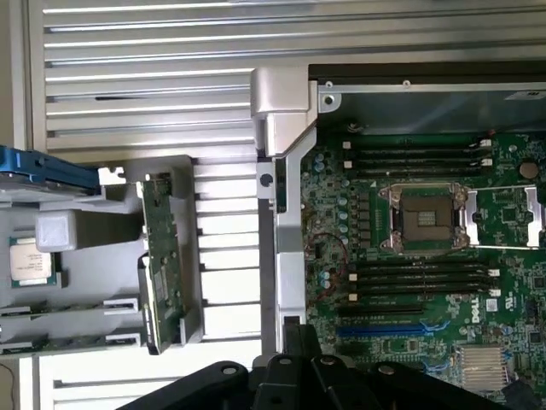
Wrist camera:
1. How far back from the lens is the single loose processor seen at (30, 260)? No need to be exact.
That's 0.35 m.
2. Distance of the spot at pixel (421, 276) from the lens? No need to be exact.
Somewhere near 0.36 m.
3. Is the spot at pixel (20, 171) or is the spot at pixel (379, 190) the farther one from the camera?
Looks like the spot at pixel (379, 190).
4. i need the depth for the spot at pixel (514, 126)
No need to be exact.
0.34 m.
